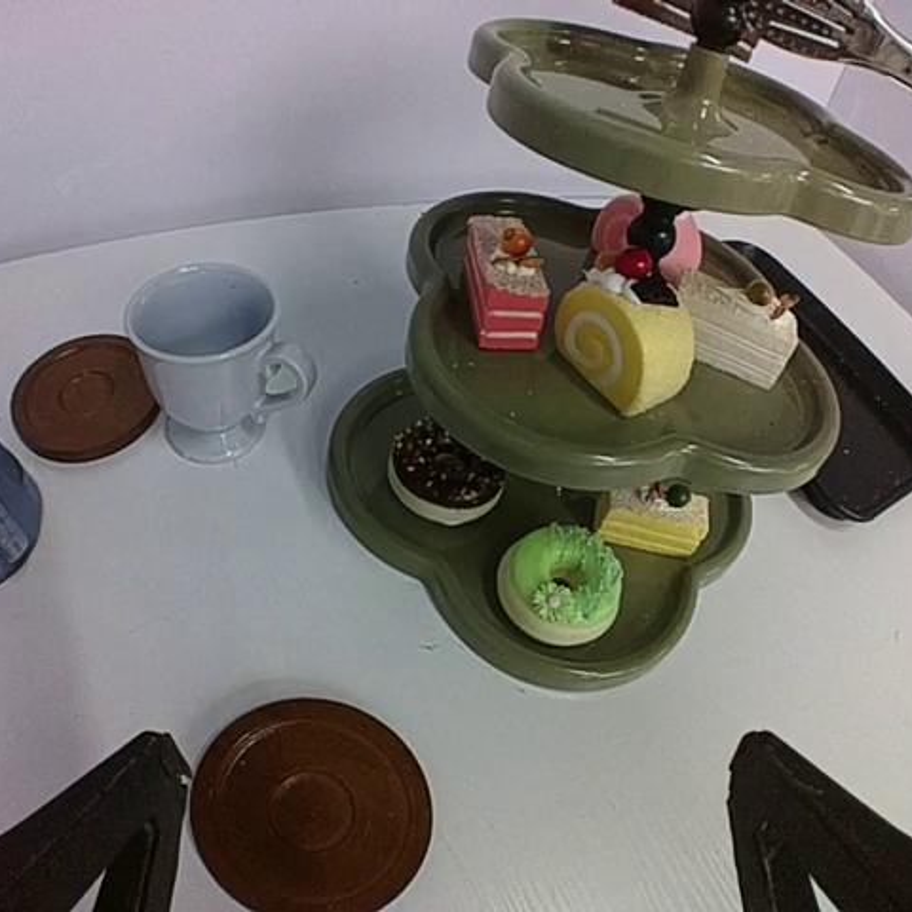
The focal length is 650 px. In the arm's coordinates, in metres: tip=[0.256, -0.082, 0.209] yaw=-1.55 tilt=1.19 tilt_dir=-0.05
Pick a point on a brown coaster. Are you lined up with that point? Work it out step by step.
Brown coaster: pixel (84, 403)
Spot straight below the gripper: (370, 870)
Gap right in the image ≈ -0.215 m
Gap up in the image ≈ 0.251 m
Image right, in the arm's axes = (cos(yaw), sin(yaw)) = (cos(-1.55), sin(-1.55)) = (0.021, -1.000)
Image up, in the arm's axes = (-sin(yaw), cos(yaw)) = (1.000, 0.021)
Move = gap right × image right + gap up × image up = -0.215 × (0.021, -1.000) + 0.251 × (1.000, 0.021) = (0.246, 0.220) m
Target = tip + move = (0.256, -0.082) + (0.246, 0.220) = (0.502, 0.138) m
Length of the move = √(0.246² + 0.220²) = 0.330 m
Lined up (within 0.02 m)? 0.330 ≥ 0.02, so no
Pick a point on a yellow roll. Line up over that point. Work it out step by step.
Yellow roll: pixel (633, 350)
Spot straight below the gripper: (370, 870)
Gap right in the image ≈ 0.079 m
Gap up in the image ≈ 0.172 m
Image right, in the arm's axes = (cos(yaw), sin(yaw)) = (cos(-1.55), sin(-1.55)) = (0.021, -1.000)
Image up, in the arm's axes = (-sin(yaw), cos(yaw)) = (1.000, 0.021)
Move = gap right × image right + gap up × image up = 0.079 × (0.021, -1.000) + 0.172 × (1.000, 0.021) = (0.174, -0.075) m
Target = tip + move = (0.256, -0.082) + (0.174, -0.075) = (0.430, -0.157) m
Length of the move = √(0.174² + (-0.075)²) = 0.189 m
Lined up before moving (within 0.02 m)? 0.189 ≥ 0.02, so no
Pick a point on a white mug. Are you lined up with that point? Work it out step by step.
White mug: pixel (202, 318)
Spot straight below the gripper: (370, 870)
Gap right in the image ≈ -0.129 m
Gap up in the image ≈ 0.272 m
Image right, in the arm's axes = (cos(yaw), sin(yaw)) = (cos(-1.55), sin(-1.55)) = (0.021, -1.000)
Image up, in the arm's axes = (-sin(yaw), cos(yaw)) = (1.000, 0.021)
Move = gap right × image right + gap up × image up = -0.129 × (0.021, -1.000) + 0.272 × (1.000, 0.021) = (0.269, 0.135) m
Target = tip + move = (0.256, -0.082) + (0.269, 0.135) = (0.525, 0.053) m
Length of the move = √(0.269² + 0.135²) = 0.301 m
Lined up (within 0.02 m)? 0.301 ≥ 0.02, so no
